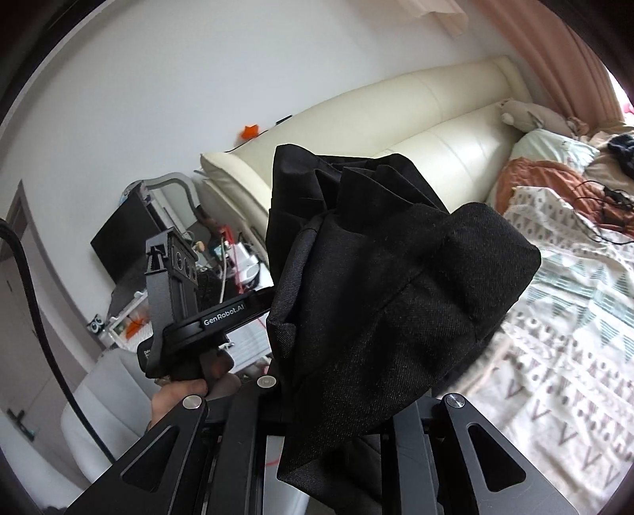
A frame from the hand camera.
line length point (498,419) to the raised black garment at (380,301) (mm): 431
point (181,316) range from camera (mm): 167
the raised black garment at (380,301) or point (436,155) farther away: point (436,155)
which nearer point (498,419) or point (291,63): point (498,419)
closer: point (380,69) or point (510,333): point (510,333)
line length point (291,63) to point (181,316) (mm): 1006
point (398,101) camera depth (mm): 726
